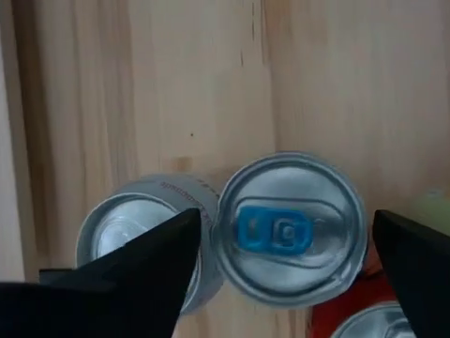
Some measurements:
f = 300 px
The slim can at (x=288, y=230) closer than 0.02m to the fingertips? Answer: yes
